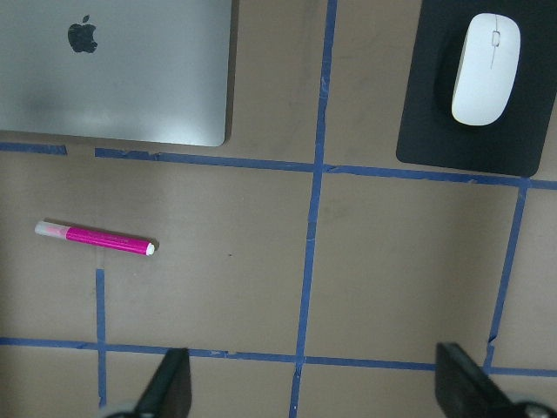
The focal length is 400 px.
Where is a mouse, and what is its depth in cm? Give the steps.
Position in the image: (490, 54)
Edge pixels: (458, 64), (515, 76)
Span in the image = √((515 − 458)² + (76 − 64)²) = 58 px
Actual span ≈ 6.0 cm
Distance from the camera = focal length × actual span ÷ span in the image = 400 × 6.0 ÷ 58 = 41.4 cm
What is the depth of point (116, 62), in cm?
42.3
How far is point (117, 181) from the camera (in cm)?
45.9
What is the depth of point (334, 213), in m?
0.468
